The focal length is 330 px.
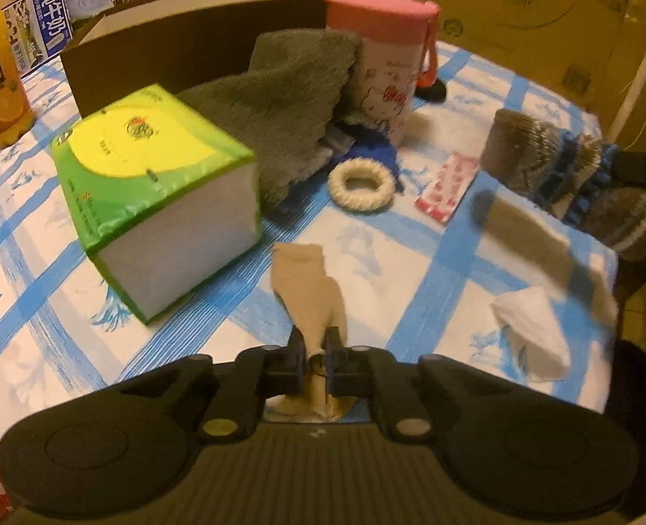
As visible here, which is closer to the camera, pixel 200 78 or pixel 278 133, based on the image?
pixel 278 133

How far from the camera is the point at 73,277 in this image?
193 mm

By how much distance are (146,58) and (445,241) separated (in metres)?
0.310

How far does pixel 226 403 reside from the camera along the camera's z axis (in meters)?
0.070

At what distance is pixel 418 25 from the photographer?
19.3 cm

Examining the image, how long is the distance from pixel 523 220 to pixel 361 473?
0.276m

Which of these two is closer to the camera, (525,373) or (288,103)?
(525,373)

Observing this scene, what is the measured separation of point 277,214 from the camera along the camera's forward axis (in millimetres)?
236

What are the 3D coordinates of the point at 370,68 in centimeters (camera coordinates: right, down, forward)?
(3.7, -14.9, 22.0)

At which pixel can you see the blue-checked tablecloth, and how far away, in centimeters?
(436, 264), 22.1 centimeters

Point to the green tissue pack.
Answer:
[149, 194]

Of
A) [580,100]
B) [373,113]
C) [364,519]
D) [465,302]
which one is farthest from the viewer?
[580,100]

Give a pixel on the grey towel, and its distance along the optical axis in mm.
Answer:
(282, 101), 209 mm

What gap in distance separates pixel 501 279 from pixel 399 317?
0.292 feet

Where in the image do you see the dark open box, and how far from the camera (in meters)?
[185,52], 0.246 meters

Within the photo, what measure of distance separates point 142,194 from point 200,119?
0.066 metres

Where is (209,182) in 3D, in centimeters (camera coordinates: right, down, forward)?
(-5.5, -3.8, 14.9)

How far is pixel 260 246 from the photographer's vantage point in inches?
8.63

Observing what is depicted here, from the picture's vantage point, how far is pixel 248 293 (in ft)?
0.655

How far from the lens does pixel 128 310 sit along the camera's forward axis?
0.184 m

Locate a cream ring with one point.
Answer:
(361, 185)

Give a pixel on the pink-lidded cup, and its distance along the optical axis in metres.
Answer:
[385,61], 0.214 metres

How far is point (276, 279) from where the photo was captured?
0.197m
